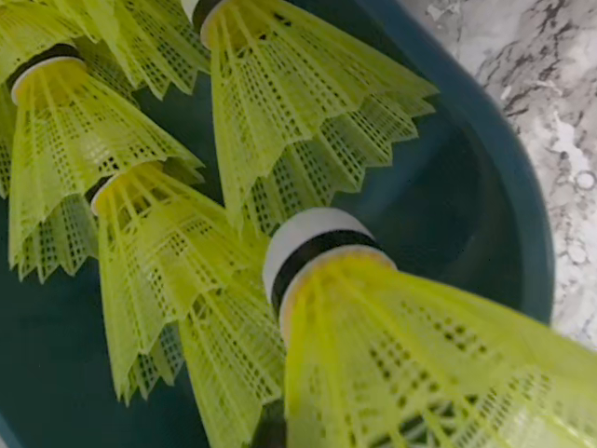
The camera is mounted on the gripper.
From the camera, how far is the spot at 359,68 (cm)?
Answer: 14.0 centimetres.
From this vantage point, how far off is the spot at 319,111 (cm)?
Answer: It's about 13.7 centimetres away.
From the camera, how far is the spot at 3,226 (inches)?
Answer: Roughly 8.8 inches from the viewpoint.
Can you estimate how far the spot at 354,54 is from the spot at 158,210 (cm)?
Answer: About 6.9 centimetres apart.
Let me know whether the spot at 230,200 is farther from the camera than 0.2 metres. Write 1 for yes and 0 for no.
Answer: 0
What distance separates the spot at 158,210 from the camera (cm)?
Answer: Its depth is about 17.3 centimetres.
